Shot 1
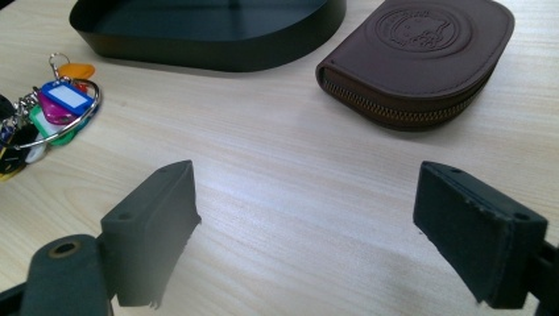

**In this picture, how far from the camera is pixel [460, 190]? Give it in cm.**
7.7

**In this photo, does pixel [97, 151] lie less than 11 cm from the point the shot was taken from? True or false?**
False

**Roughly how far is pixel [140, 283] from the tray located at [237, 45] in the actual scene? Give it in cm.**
18.1

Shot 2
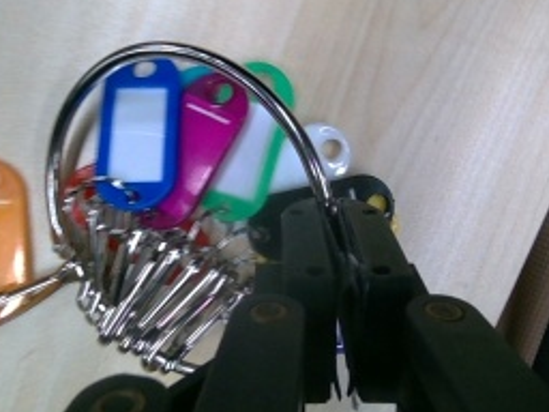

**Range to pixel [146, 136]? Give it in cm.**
12.6

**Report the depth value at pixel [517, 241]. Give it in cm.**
16.4

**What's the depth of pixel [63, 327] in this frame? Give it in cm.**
14.6

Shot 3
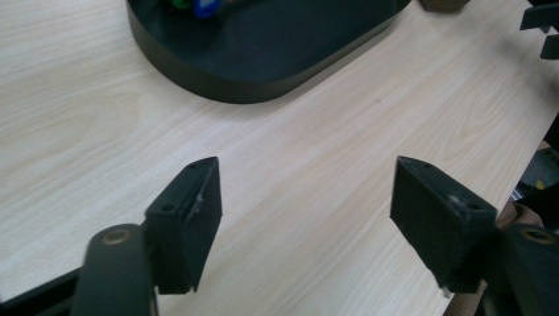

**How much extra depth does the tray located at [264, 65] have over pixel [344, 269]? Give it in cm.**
3.6

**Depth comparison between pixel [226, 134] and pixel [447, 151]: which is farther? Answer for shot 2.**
pixel [447, 151]

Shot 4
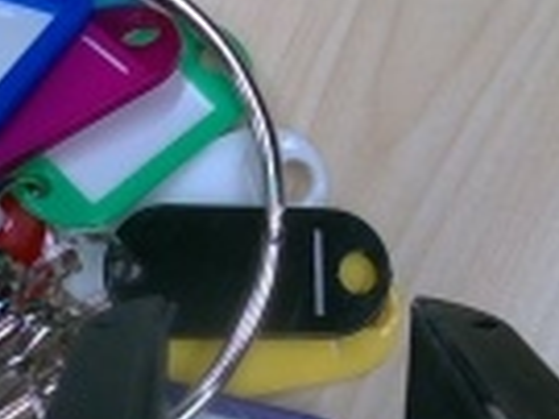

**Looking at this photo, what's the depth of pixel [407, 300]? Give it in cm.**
16.0

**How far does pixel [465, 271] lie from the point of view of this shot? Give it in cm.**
16.4

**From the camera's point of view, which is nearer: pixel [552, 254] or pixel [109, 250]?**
pixel [109, 250]

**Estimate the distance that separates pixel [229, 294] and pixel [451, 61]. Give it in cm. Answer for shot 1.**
16.7

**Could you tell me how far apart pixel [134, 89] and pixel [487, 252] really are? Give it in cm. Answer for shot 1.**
26.4

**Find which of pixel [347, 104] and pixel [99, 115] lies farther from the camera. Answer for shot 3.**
pixel [347, 104]

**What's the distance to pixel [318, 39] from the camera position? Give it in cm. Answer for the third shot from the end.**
14.5

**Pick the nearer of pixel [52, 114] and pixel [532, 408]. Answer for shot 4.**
pixel [532, 408]

